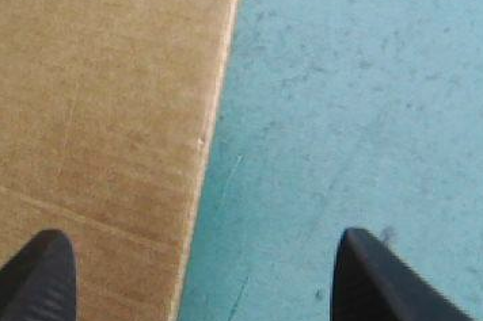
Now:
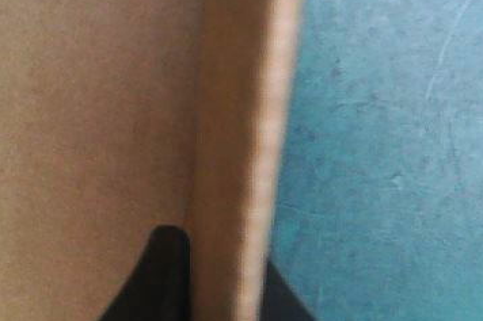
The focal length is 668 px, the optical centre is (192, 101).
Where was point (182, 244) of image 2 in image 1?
on the gripper
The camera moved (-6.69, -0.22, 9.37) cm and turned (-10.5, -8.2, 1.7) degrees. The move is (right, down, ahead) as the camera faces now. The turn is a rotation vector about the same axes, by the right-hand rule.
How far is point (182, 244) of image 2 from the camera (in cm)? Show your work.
Same point in image 1: it moves with the camera, so can't triangulate
Depth by eye ≈ 11.0 cm
